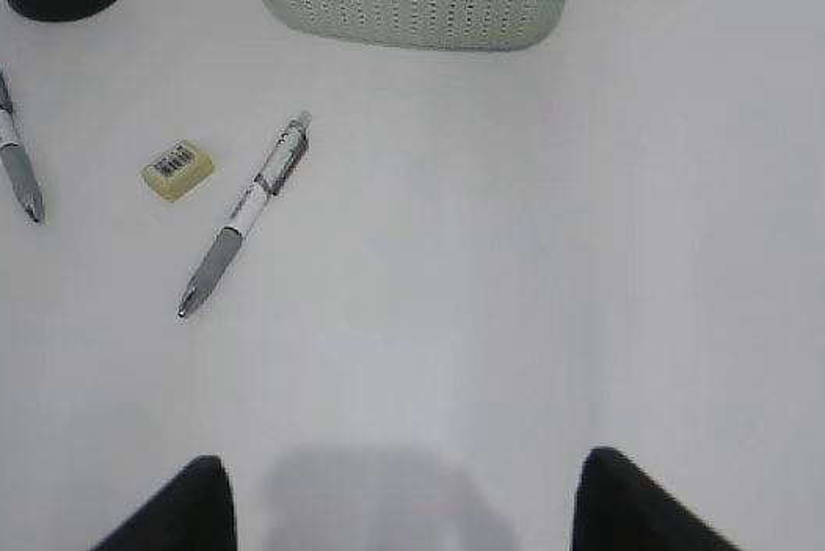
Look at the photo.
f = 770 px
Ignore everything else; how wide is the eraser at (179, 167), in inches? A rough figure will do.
1 inch.
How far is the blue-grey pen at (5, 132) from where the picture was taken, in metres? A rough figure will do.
0.43 metres.
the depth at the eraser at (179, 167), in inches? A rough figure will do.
16 inches.
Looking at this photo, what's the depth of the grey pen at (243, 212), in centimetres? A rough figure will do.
40 centimetres.
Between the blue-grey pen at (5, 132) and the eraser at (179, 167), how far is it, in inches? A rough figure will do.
4 inches.
